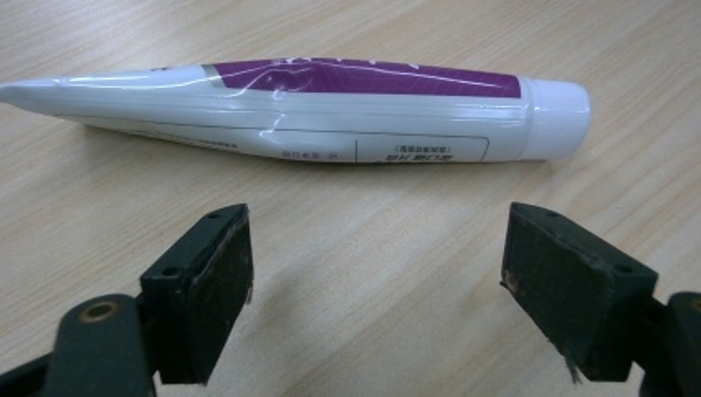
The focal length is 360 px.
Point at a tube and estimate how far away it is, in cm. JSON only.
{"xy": [318, 110], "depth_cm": 12.3}
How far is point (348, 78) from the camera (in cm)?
12.3
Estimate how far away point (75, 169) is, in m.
0.144
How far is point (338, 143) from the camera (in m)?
0.126
